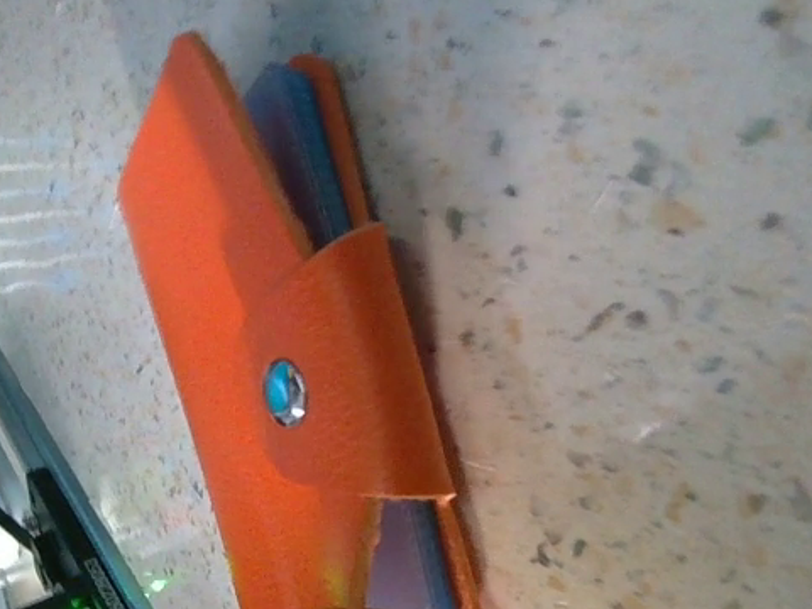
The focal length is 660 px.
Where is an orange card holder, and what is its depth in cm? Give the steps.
Position in the image: (244, 295)
Edges: (199, 35), (363, 590)
Span in pixels = sqrt((363 - 199)**2 + (590 - 35)**2) = 579 px
Actual span ~ 8.1 cm
Distance from the camera = focal length * actual span / span in pixels = 660 * 8.1 / 579 = 9.2 cm
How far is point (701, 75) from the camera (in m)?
0.062
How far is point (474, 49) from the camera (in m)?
0.081
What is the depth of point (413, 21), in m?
0.087
